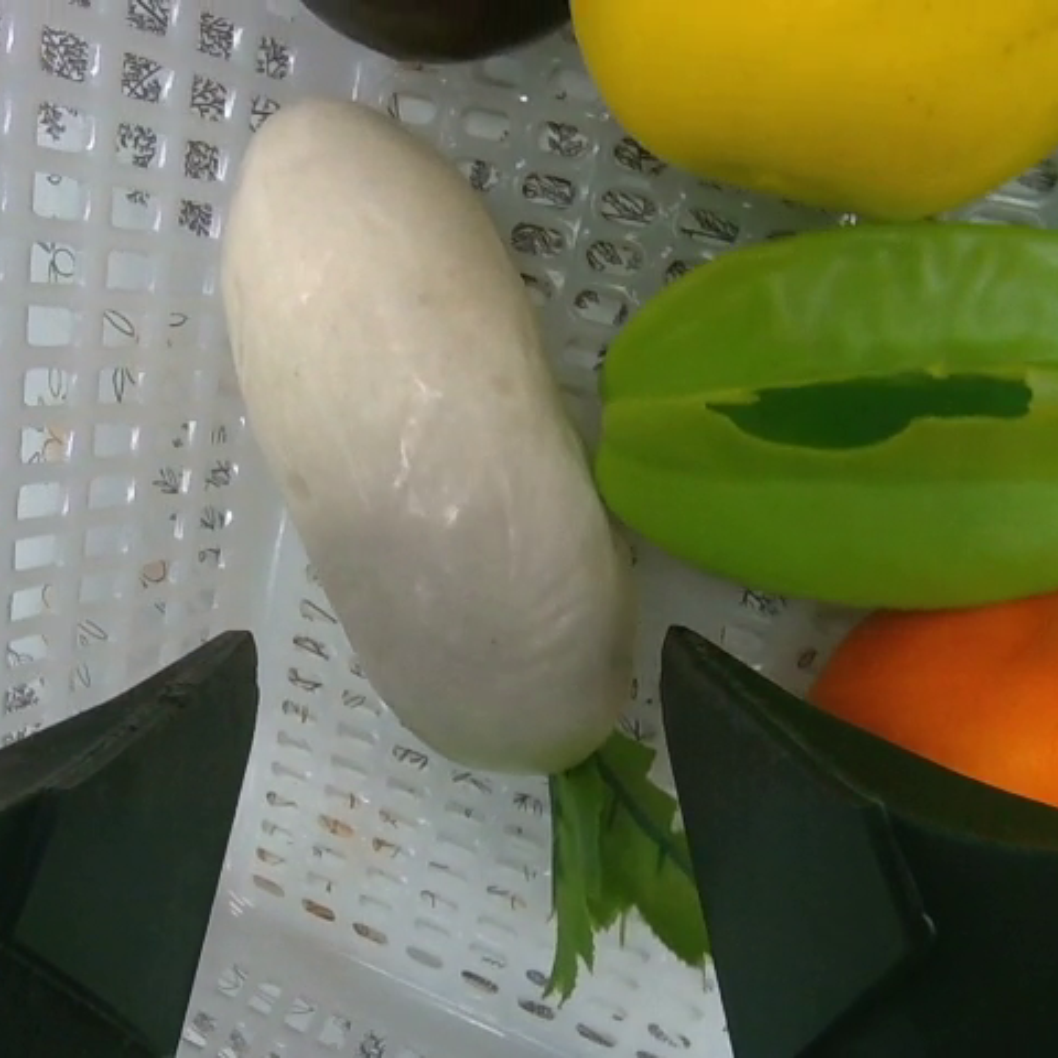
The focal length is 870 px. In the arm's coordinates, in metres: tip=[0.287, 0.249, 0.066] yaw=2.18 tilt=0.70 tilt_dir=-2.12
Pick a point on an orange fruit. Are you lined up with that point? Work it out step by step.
Orange fruit: at (1034, 695)
Going straight down, the gripper lands at: (457, 650)
Gap right in the image ~ 0.084 m
Gap up in the image ~ 0.006 m, ignoring height (the point only appears below the landing spot because of the viewpoint)
Image right, in the arm's axes = (cos(yaw), sin(yaw)) = (cos(2.18), sin(2.18)) = (-0.572, 0.820)
Image up, in the arm's axes = (-sin(yaw), cos(yaw)) = (-0.820, -0.572)
Move = gap right * image right + gap up * image up = 0.084 * (-0.572, 0.820) + 0.006 * (-0.820, -0.572) = (-0.053, 0.065) m
Goal = tip + move = (0.287, 0.249) + (-0.053, 0.065) = (0.234, 0.314) m
Length of the move = sqrt((-0.053)**2 + 0.065**2) = 0.084 m
Lined up (within 0.02 m)? 0.084 >= 0.02, so no
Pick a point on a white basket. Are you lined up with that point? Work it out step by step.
White basket: at (20, 505)
Going straight down, the gripper lands at: (457, 650)
Gap right in the image ~ -0.070 m
Gap up in the image ~ 0.025 m
Image right, in the arm's axes = (cos(yaw), sin(yaw)) = (cos(2.18), sin(2.18)) = (-0.572, 0.820)
Image up, in the arm's axes = (-sin(yaw), cos(yaw)) = (-0.820, -0.572)
Move = gap right * image right + gap up * image up = -0.070 * (-0.572, 0.820) + 0.025 * (-0.820, -0.572) = (0.020, -0.072) m
Goal = tip + move = (0.287, 0.249) + (0.020, -0.072) = (0.307, 0.177) m
Length of the move = sqrt(0.020**2 + (-0.072)**2) = 0.075 m
Lined up (within 0.02 m)? 0.075 >= 0.02, so no
